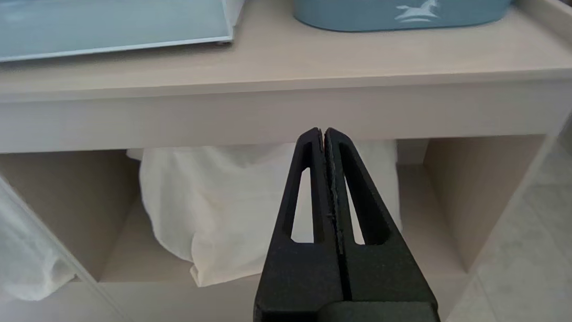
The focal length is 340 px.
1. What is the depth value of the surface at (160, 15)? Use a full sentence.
Looking through the camera, the surface at (160, 15) is about 43.3 centimeters away.
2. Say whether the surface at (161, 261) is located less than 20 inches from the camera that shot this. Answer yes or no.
no
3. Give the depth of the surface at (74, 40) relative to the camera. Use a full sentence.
The range from the camera to the surface at (74, 40) is 45.7 centimeters.
